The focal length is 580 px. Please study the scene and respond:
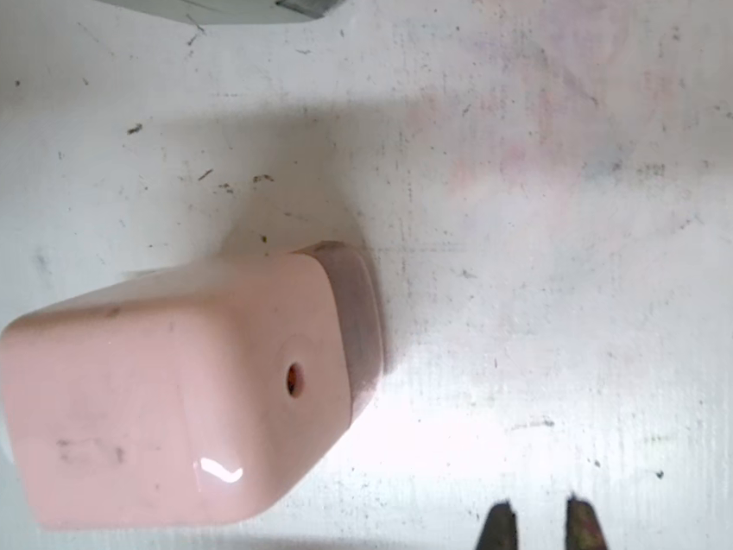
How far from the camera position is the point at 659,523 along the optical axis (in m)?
0.196

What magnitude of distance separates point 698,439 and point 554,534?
0.062 meters

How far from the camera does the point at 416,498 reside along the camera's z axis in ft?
0.748

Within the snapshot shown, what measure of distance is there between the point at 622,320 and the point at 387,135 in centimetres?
10.2

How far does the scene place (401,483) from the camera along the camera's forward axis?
22.9cm

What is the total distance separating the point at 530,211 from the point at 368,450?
104mm

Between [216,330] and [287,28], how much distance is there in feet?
0.362

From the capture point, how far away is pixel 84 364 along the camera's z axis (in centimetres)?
16.3

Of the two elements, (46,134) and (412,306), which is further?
(46,134)

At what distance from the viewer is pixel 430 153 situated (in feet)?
0.665

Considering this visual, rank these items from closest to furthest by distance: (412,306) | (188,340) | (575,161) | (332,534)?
(188,340)
(575,161)
(412,306)
(332,534)

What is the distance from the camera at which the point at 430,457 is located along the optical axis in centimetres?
22.3

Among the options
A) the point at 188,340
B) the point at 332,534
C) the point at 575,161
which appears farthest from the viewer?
the point at 332,534

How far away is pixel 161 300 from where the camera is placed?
157 mm

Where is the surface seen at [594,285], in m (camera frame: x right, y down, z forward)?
(0.079, 0.004, 0.190)

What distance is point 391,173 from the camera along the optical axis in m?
0.209

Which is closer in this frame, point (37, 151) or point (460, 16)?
point (460, 16)

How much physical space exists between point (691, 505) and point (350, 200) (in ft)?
0.520

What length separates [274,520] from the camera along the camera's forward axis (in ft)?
0.824

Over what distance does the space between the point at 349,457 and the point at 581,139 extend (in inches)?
5.50

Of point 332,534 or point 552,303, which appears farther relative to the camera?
point 332,534

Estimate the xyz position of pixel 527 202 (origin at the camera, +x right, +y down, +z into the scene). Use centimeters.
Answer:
(5.6, -2.3, 19.3)

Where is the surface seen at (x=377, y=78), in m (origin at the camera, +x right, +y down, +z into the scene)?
(0.005, -0.064, 0.205)
